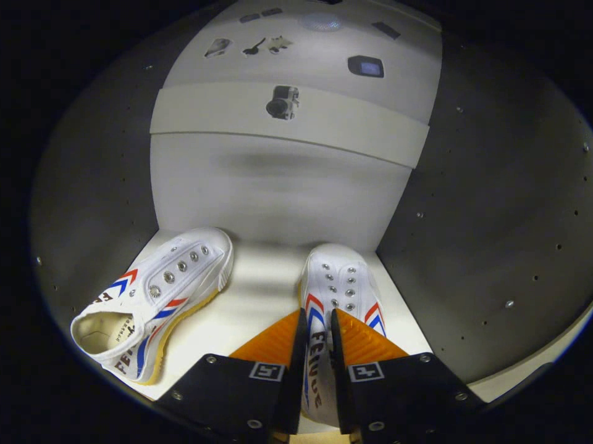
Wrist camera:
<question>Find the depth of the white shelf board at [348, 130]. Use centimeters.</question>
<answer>19.5 cm</answer>
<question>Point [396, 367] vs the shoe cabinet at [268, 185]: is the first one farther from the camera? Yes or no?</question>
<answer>no</answer>
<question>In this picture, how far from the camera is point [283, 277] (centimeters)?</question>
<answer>22.8 cm</answer>
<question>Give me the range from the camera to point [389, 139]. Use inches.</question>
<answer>7.8 in</answer>
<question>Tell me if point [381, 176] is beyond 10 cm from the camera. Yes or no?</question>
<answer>yes</answer>
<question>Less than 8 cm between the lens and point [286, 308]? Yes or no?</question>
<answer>no</answer>
